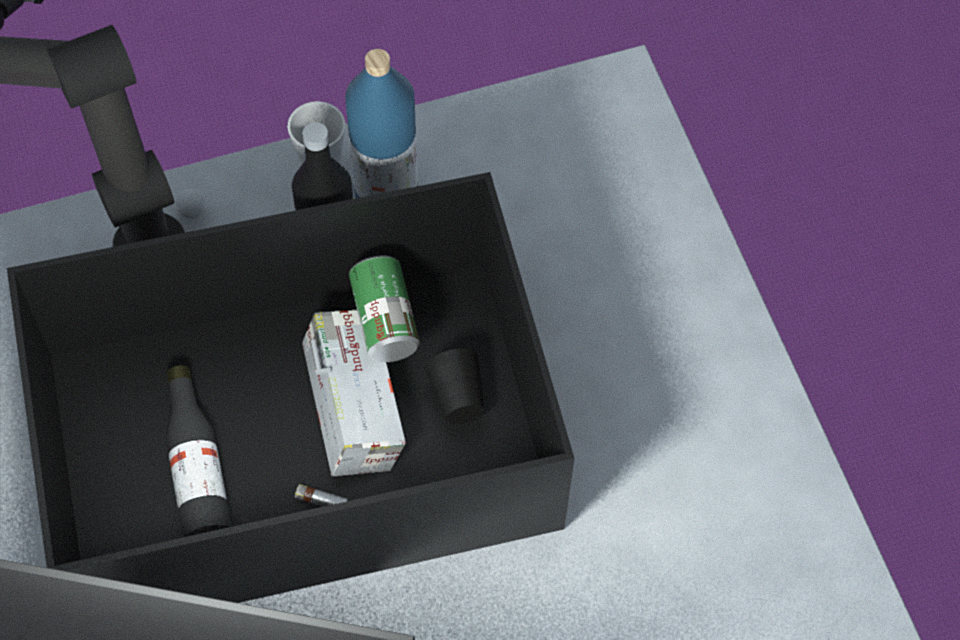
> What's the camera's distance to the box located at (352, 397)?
7.1 ft
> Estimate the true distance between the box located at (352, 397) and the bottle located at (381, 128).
1.1 ft
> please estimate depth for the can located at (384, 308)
7.1 ft
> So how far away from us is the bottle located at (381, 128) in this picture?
7.2 ft
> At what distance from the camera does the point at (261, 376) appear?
7.5 ft
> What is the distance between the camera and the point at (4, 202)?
11.2 ft
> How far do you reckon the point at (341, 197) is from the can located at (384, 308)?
0.5 ft
